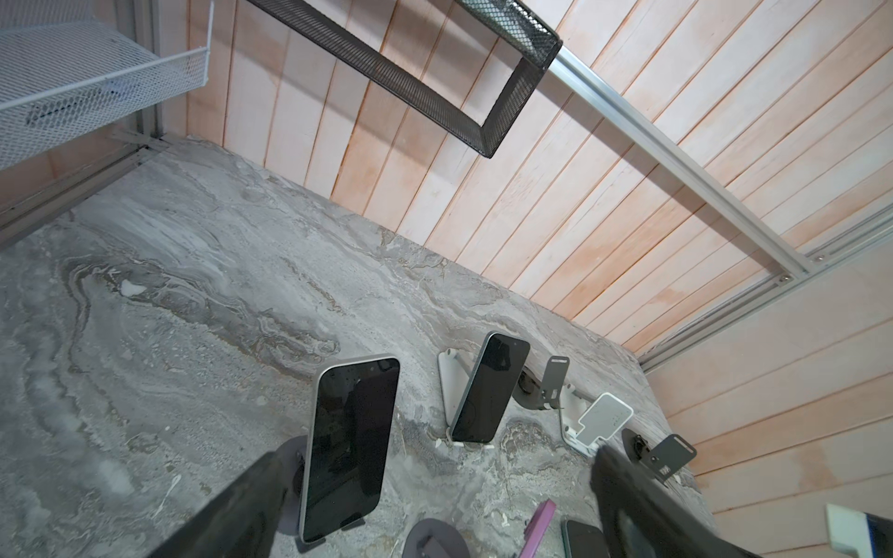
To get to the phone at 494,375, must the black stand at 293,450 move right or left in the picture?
Right.
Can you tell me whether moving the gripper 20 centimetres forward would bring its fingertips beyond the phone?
No.
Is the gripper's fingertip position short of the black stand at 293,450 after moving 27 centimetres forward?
No.
